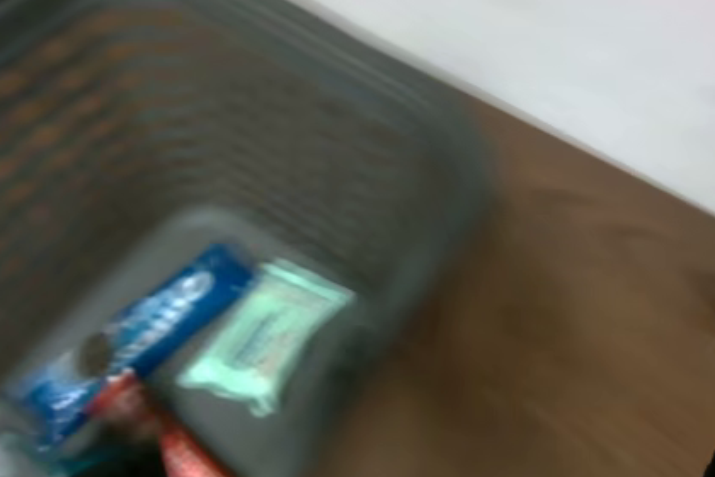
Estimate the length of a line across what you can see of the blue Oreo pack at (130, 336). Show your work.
Actual size ~ 5.7 cm
Endpoints: (114, 315), (154, 368)
Size in the image = sqrt((154 - 114)**2 + (368 - 315)**2) = 66 px
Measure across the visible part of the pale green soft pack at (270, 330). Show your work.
Actual size ~ 13.3 cm
Endpoints: (224, 398), (310, 273)
Size in the image = sqrt((310 - 224)**2 + (398 - 273)**2) = 152 px
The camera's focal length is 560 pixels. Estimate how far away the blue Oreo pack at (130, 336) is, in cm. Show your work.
Depth = focal length * actual size / size in the image = 560 * 5.7 / 66 = 48.4 cm
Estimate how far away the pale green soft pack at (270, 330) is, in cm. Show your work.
Depth = focal length * actual size / size in the image = 560 * 13.3 / 152 = 49.0 cm
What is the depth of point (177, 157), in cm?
47.2
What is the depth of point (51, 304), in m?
0.442
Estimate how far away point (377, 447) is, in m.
0.496
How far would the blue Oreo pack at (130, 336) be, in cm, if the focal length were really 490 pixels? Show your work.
Depth = focal length * actual size / size in the image = 490 * 5.7 / 66 = 42.3 cm
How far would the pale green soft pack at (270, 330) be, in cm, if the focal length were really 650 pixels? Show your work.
Depth = focal length * actual size / size in the image = 650 * 13.3 / 152 = 56.9 cm
